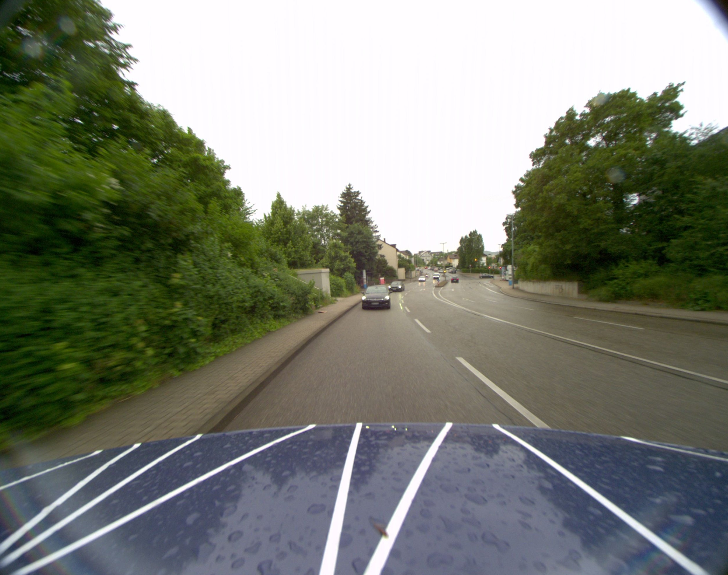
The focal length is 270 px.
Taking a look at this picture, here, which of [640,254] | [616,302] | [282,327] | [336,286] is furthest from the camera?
[336,286]

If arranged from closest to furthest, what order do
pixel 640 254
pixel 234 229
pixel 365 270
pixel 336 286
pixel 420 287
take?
pixel 234 229
pixel 640 254
pixel 336 286
pixel 420 287
pixel 365 270

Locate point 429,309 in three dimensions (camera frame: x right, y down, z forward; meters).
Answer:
(4.00, 1.39, 16.56)

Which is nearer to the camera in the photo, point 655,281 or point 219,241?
point 219,241

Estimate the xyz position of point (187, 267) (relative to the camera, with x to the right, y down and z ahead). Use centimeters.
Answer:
(-359, -39, 533)

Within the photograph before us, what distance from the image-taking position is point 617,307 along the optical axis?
14955 millimetres

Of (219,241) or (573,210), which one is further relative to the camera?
(573,210)

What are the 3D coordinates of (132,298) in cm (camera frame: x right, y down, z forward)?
(-358, 17, 403)

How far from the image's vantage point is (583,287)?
19223mm

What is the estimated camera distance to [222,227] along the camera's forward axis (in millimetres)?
9258

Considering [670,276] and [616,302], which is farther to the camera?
[616,302]

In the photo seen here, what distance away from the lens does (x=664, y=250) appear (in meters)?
15.2

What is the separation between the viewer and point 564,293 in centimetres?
2133

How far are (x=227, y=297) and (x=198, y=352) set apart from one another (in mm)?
1626

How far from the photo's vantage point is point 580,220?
693 inches

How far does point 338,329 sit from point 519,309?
11445 mm

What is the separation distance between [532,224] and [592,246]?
3.88m

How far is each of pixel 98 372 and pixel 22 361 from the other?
82cm

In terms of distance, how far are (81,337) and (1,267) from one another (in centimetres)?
104

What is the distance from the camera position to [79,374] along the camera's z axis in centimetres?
302

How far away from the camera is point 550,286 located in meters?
23.5

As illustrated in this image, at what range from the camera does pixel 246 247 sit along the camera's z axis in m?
8.68

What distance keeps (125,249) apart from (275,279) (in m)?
7.12
